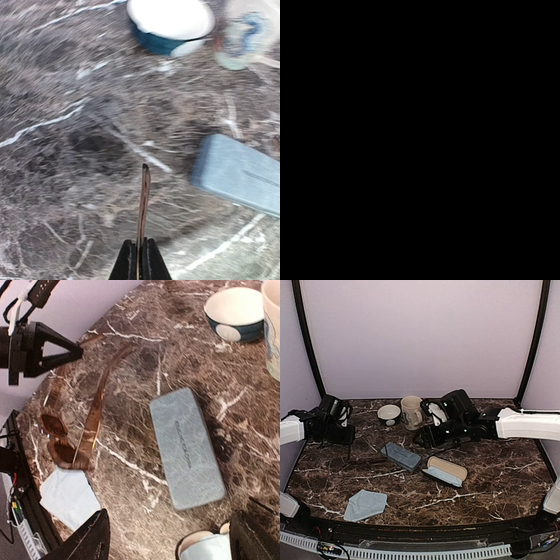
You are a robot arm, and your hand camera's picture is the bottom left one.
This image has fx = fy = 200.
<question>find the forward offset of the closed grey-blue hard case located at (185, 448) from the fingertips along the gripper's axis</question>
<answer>14.6 centimeters</answer>
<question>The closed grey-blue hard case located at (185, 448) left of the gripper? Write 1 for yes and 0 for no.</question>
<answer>0</answer>
